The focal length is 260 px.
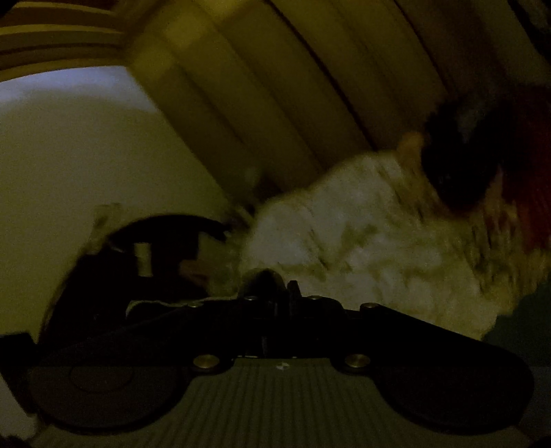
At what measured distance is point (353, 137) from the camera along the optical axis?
1.773 metres

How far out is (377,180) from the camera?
0.809 m

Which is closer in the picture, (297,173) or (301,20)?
(301,20)

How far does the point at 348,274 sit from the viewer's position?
65.7 centimetres

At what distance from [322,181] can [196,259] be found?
718mm

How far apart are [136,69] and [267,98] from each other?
1.285 metres

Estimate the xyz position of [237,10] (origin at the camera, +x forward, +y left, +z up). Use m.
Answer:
(1.377, 0.333, 1.638)

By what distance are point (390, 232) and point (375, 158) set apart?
0.477 metres

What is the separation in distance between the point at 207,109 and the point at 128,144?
71.9 centimetres

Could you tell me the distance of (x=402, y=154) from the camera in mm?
927

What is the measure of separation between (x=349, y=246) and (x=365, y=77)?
141.4 centimetres

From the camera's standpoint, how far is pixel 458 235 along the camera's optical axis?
22.32 inches

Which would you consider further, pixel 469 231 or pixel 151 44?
pixel 151 44

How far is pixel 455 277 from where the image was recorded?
1.670 ft

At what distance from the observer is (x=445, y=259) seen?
0.552 metres

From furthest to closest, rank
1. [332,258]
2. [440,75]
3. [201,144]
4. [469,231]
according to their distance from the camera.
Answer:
1. [201,144]
2. [440,75]
3. [332,258]
4. [469,231]

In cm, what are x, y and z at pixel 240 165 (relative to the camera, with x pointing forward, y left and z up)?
(203.7, 33.9, 52.8)

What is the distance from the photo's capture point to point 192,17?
1428mm

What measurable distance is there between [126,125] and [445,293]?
196.3cm

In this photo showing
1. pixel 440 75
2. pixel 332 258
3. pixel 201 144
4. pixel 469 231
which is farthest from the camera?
pixel 201 144

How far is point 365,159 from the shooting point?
104.0 cm

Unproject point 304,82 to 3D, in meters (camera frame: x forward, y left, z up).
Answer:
(1.626, -0.162, 1.063)

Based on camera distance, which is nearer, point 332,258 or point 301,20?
point 332,258
